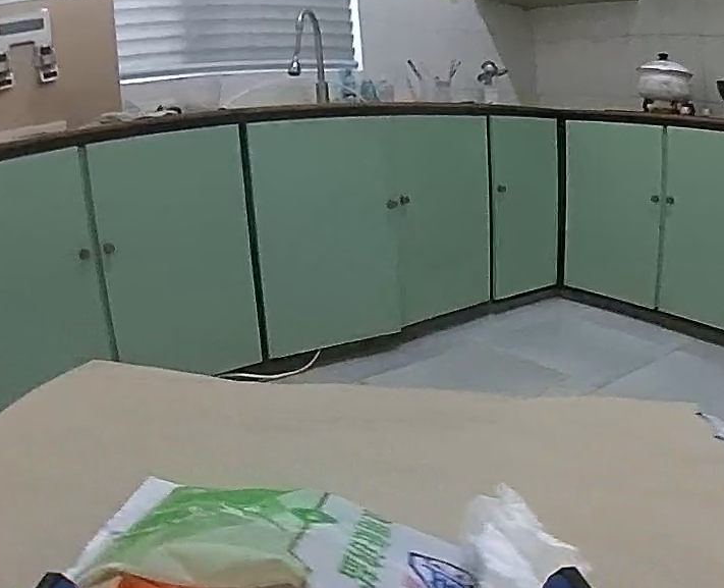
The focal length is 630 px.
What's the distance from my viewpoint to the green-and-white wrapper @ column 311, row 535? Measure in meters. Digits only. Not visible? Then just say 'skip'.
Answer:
0.19
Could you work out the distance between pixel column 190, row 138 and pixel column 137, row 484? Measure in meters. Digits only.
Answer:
1.35
